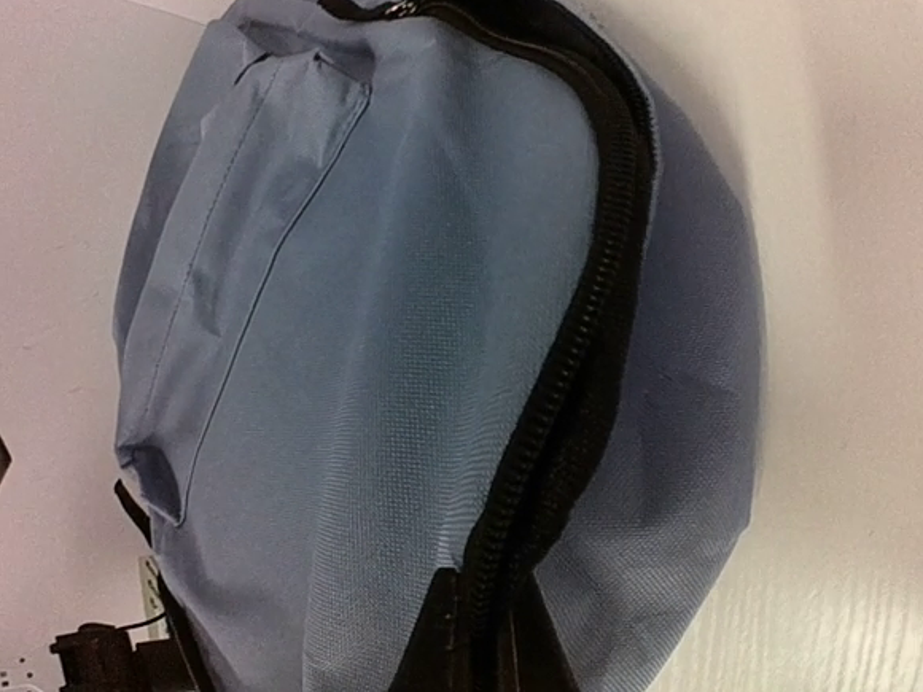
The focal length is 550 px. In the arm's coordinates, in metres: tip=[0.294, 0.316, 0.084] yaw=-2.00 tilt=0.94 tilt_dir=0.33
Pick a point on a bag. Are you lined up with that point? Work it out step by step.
Bag: at (436, 325)
Going straight down, the gripper lands at: (673, 517)
Error right in the picture ≈ -0.047 m
Error up in the picture ≈ 0.057 m
Picture right, in the arm's axes = (cos(yaw), sin(yaw)) = (cos(-2.00), sin(-2.00)) = (-0.416, -0.909)
Picture up, in the arm's axes = (-sin(yaw), cos(yaw)) = (0.909, -0.416)
Move = error right · picture right + error up · picture up = -0.047 · (-0.416, -0.909) + 0.057 · (0.909, -0.416) = (0.071, 0.019) m
New position = tip + move = (0.294, 0.316) + (0.071, 0.019) = (0.365, 0.335) m
Distance to move = √(0.071² + 0.019²) = 0.073 m
Lined up (within 0.02 m)? 0.073 ≥ 0.02, so no
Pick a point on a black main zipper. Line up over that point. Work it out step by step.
Black main zipper: at (554, 452)
Going straight down, the gripper lands at: (673, 517)
Error right in the picture ≈ 0.000 m
Error up in the picture ≈ 0.024 m
Picture right, in the arm's axes = (cos(yaw), sin(yaw)) = (cos(-2.00), sin(-2.00)) = (-0.416, -0.909)
Picture up, in the arm's axes = (-sin(yaw), cos(yaw)) = (0.909, -0.416)
Move = error right · picture right + error up · picture up = 0.000 · (-0.416, -0.909) + 0.024 · (0.909, -0.416) = (0.022, -0.010) m
New position = tip + move = (0.294, 0.316) + (0.022, -0.010) = (0.316, 0.306) m
Distance to move = √(0.022² + (-0.010)²) = 0.024 m
Lined up already (within 0.02 m)? 0.024 ≥ 0.02, so no
